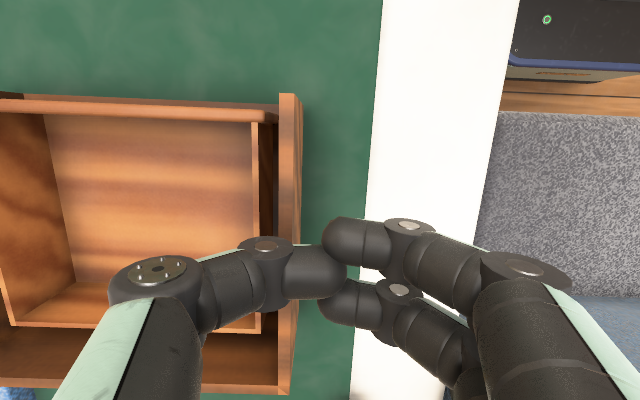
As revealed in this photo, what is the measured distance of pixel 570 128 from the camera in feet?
1.464

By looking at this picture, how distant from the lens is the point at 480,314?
76 mm

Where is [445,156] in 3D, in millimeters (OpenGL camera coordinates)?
(114, 39, -256)

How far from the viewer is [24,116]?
215 millimetres

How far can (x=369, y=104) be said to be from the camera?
23.7 cm

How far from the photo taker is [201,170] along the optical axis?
24.2cm

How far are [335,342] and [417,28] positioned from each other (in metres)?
0.304

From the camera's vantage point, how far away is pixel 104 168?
9.49 inches

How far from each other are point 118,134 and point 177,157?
0.050m

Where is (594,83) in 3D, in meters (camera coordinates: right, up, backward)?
(0.925, 0.393, -0.952)

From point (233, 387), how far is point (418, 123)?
25.2cm

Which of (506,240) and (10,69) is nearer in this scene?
(10,69)

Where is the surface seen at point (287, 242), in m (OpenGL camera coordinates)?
(-0.015, -0.019, -0.126)

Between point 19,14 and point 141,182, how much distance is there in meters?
0.153

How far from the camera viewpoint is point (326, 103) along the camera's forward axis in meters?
0.237

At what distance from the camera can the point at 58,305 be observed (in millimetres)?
234

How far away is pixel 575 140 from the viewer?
0.449 m

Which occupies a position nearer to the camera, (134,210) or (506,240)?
(134,210)

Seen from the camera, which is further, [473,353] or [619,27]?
[619,27]

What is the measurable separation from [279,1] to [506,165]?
424 millimetres

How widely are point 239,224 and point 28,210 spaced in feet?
0.524

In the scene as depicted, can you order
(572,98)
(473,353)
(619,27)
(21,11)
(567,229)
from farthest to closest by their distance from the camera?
1. (572,98)
2. (619,27)
3. (567,229)
4. (21,11)
5. (473,353)

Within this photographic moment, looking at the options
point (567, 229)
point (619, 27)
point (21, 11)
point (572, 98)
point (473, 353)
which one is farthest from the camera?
point (572, 98)
